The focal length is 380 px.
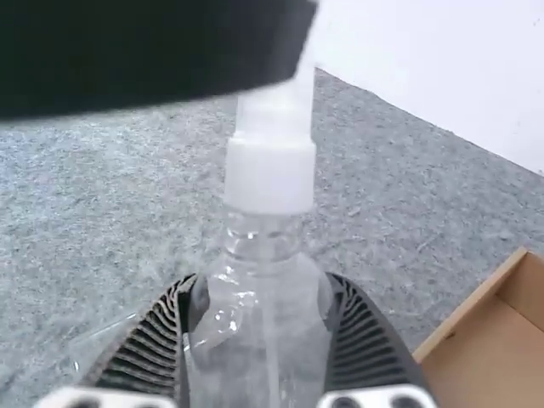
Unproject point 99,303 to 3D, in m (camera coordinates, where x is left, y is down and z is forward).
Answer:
(0.129, 0.071, 0.278)

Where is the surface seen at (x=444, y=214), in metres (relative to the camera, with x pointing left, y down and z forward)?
(-0.148, 0.009, 0.343)

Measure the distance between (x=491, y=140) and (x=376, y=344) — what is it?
0.434 metres

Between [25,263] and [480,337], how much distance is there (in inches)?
13.30

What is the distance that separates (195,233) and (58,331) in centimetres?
11.9

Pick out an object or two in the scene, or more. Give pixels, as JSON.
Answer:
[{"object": "clear bottle", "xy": [255, 339]}]

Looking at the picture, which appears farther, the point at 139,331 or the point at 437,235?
the point at 437,235

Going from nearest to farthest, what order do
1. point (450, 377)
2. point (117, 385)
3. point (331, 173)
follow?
point (117, 385) → point (450, 377) → point (331, 173)

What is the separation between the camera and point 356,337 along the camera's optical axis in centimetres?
9.4

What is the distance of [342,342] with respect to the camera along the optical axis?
93 mm

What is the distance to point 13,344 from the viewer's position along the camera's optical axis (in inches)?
9.96

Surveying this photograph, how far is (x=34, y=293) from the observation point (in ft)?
0.910

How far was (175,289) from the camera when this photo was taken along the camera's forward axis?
4.32 inches

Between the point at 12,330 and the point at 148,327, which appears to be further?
the point at 12,330

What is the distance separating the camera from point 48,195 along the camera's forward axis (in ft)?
1.089

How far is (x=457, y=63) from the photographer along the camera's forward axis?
0.430 m

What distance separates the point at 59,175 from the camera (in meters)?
0.349

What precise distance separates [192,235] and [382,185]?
0.180 meters
